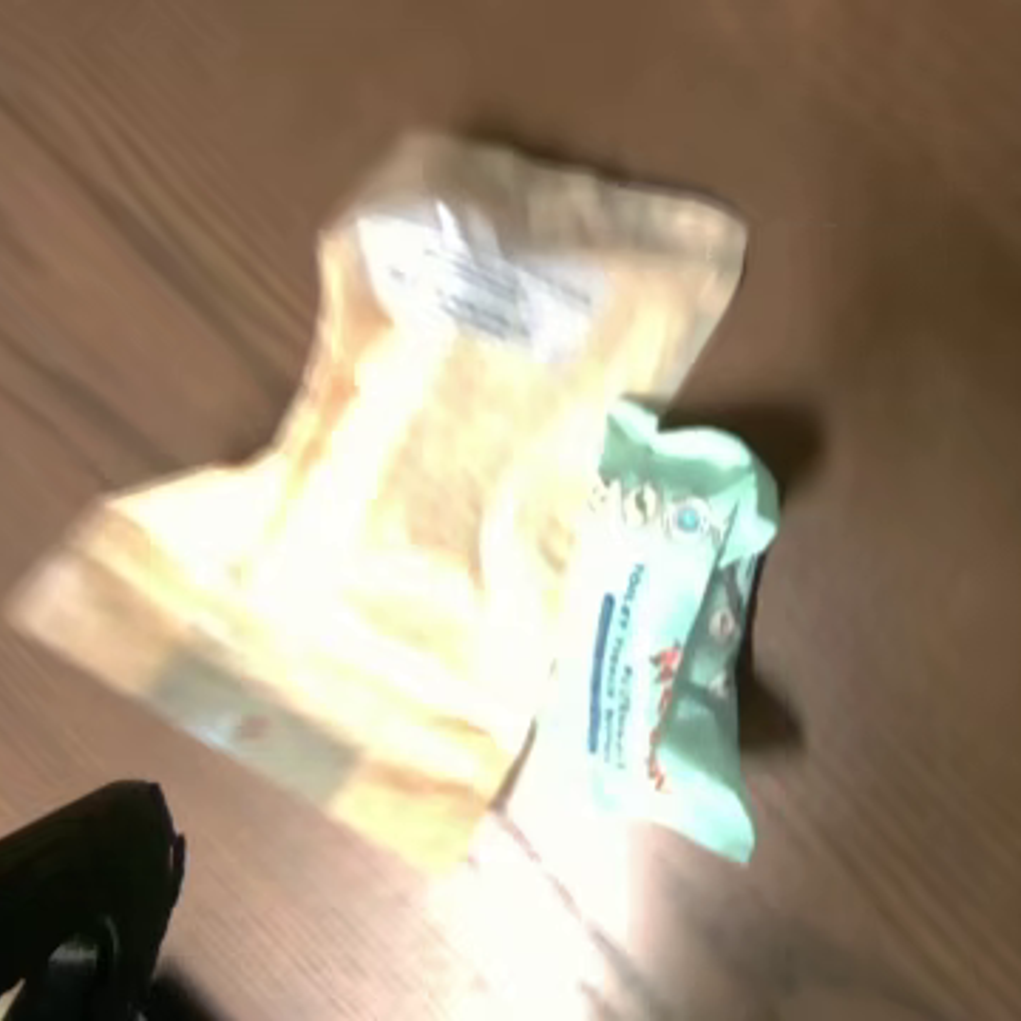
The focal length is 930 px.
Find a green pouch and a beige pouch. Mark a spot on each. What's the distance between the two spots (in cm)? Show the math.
Green pouch: pixel (639, 721), depth ~ 26.1 cm
Beige pouch: pixel (304, 594), depth ~ 29.2 cm
Gap in the image plane ~ 11.0 cm
Depth gap = 29.2 - 26.1 = 3.1 cm
Straight-line distance = sqrt(gap in the image plane**2 + depth gap**2) = sqrt(11.0**2 + 3.1**2) = 11.4 cm
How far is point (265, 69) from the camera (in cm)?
33.1
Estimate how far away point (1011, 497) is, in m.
0.286
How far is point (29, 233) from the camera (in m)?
0.351
